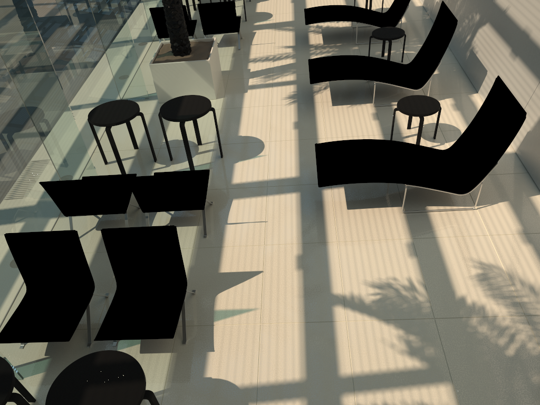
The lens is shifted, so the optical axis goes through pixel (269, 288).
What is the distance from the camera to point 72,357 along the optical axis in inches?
171

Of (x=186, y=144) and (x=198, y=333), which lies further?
(x=186, y=144)

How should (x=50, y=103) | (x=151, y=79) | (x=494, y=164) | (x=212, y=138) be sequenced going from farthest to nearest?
(x=151, y=79) → (x=212, y=138) → (x=50, y=103) → (x=494, y=164)

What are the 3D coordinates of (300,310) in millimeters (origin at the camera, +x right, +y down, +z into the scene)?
(303, 224, 4511)

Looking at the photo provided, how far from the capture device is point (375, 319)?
4.37 meters

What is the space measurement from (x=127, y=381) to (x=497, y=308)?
3366 millimetres

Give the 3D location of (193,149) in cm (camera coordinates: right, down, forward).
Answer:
(-113, -204, 677)

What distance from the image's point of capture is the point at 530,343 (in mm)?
4052

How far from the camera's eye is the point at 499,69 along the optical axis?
667cm

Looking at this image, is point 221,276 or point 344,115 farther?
point 344,115

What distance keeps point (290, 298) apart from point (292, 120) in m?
3.68

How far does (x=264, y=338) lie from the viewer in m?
4.32

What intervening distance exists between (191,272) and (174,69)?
4.26m

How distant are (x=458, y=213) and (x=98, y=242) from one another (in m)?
4.24

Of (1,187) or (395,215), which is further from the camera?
(395,215)

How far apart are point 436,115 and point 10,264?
609cm

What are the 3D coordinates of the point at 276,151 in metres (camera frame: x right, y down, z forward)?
(0.09, -1.95, 6.55)

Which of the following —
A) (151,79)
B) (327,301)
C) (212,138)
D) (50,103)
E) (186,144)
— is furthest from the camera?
(151,79)

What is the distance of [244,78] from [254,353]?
6.01 meters

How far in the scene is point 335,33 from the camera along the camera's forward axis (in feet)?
31.1

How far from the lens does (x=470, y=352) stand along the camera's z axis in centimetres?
404

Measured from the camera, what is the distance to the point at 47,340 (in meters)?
4.05

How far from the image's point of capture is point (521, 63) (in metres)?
6.14
